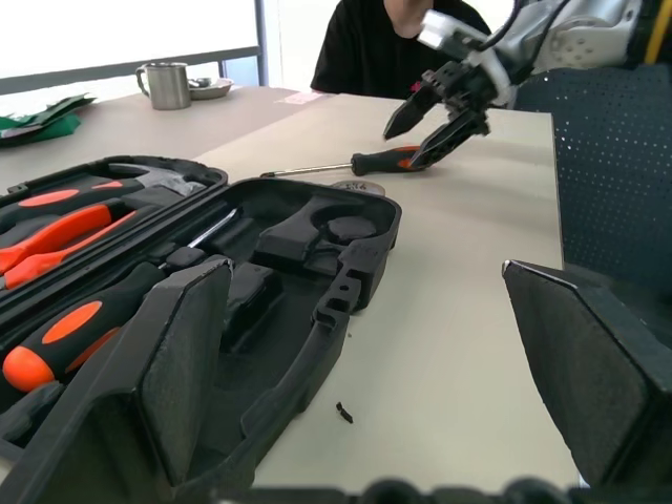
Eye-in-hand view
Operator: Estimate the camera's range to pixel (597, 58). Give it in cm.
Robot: 34.2 centimetres
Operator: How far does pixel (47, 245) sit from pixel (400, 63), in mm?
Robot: 828 millimetres
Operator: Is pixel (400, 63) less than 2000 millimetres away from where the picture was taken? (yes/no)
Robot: yes
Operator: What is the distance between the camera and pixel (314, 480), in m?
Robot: 0.148 metres
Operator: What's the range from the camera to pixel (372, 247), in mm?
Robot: 249 millimetres
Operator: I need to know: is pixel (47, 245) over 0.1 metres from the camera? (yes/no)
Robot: yes
